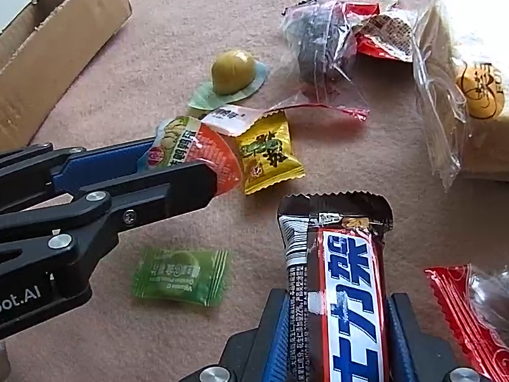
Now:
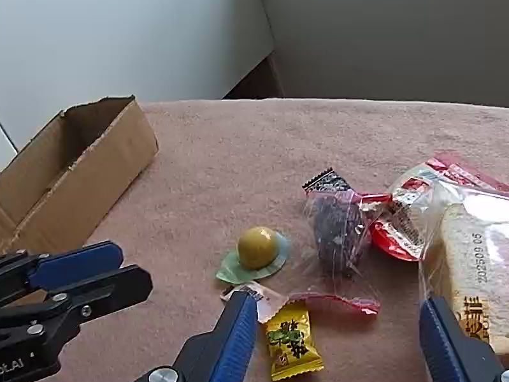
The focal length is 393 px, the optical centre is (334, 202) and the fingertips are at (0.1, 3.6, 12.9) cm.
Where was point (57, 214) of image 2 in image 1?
[22, 78]
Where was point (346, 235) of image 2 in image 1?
[329, 37]
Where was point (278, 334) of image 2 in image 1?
[253, 146]
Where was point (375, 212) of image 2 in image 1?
[361, 27]
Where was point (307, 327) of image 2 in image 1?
[286, 136]
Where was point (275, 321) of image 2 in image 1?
[250, 134]
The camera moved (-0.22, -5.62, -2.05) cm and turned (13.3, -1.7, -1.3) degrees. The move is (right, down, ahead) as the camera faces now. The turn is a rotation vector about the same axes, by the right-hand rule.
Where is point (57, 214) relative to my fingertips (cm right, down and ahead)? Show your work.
In image 1: (22, 78)
Lens distortion: too large to triangulate
Depth by eye ≈ 26.6 cm
Right of the camera ≈ -22.9 cm
Down from the camera ≈ 1.0 cm
From the fingertips = (right, down, depth) − fingertips = (-22.9, 1.0, 26.6) − (0.1, 3.6, 12.9) = (-23.0, -2.6, 13.7) cm
Between the fingers? no
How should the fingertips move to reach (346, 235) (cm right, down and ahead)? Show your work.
In image 1: (329, 37)
Lens distortion: too large to triangulate
Depth by eye ≈ 21.8 cm
Right of the camera = (x − centre x) × depth / focal length = (346 − 334) × 21.8 / 393 = 0.7 cm
Down from the camera = (y − centre y) × depth / focal length = (235 − 202) × 21.8 / 393 = 1.8 cm
From the fingertips = (right, down, depth) − fingertips = (0.7, 1.8, 21.8) − (0.1, 3.6, 12.9) = (0.6, -1.8, 8.9) cm
Between the fingers? no
